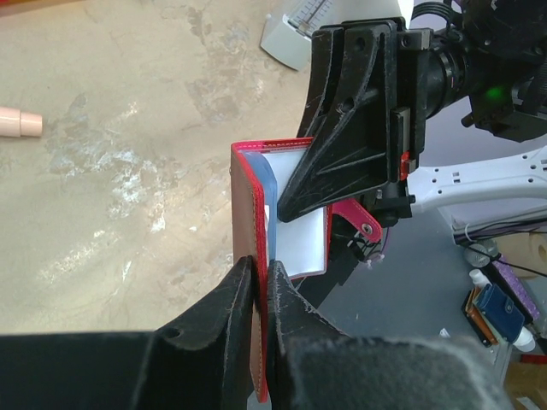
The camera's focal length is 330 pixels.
- Could you estimate how far the point at column 77, row 228 is from the camera?
- Approximately 39.0cm.
- Could you estimate how far the point at column 170, row 248 is from the camera?
- Approximately 44.3cm.
- Could you estimate how far the point at column 461, row 284 is from the camera?
- Approximately 76.4cm.
- Could you estimate how far the point at column 49, row 31 is from the camera?
- Approximately 43.1cm.
